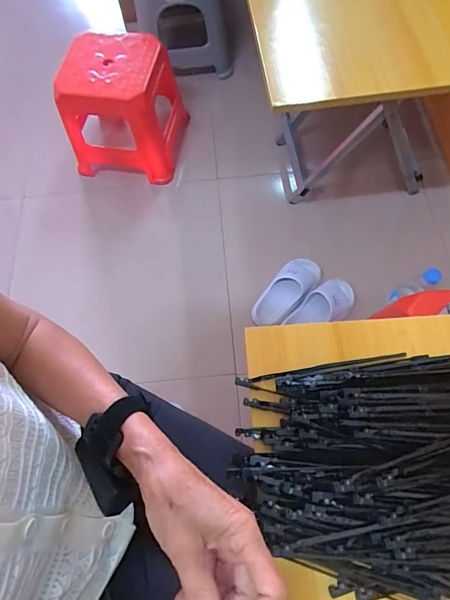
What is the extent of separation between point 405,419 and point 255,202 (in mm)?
856

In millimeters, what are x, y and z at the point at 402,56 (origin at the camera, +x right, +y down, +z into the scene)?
(509, -696, 1073)

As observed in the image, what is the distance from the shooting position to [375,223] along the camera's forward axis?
1086 millimetres

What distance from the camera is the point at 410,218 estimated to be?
3.490 feet

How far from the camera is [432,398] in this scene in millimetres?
381

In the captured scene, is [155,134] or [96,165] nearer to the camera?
[155,134]

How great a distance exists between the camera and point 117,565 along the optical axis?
15.93 inches

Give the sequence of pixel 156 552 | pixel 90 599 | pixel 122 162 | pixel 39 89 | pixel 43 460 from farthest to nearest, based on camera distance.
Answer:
pixel 39 89
pixel 122 162
pixel 156 552
pixel 90 599
pixel 43 460

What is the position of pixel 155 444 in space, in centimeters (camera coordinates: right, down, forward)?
(-5.1, 10.7, 27.8)

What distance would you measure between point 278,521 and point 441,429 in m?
0.18

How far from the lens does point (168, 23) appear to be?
54.23 inches

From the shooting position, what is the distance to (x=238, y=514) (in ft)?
0.83

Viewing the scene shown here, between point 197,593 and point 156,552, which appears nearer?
point 197,593

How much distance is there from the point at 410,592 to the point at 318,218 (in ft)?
3.08

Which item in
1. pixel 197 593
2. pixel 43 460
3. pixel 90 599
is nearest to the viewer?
pixel 197 593

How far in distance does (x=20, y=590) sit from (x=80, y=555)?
7.1 cm

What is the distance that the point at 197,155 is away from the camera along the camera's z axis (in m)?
1.47

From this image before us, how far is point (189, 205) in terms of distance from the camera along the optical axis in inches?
43.58

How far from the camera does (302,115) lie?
1.14 meters

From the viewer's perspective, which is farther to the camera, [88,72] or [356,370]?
[88,72]

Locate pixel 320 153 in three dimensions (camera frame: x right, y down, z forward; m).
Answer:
(0.315, -0.483, 1.235)

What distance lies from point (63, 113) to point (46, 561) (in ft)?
2.96

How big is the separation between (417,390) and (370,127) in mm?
739
